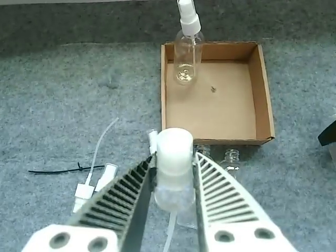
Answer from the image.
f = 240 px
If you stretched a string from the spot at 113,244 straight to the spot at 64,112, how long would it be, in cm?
35
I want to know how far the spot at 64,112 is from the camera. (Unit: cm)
38
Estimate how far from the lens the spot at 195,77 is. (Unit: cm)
38
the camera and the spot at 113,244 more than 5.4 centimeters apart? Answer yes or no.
Yes
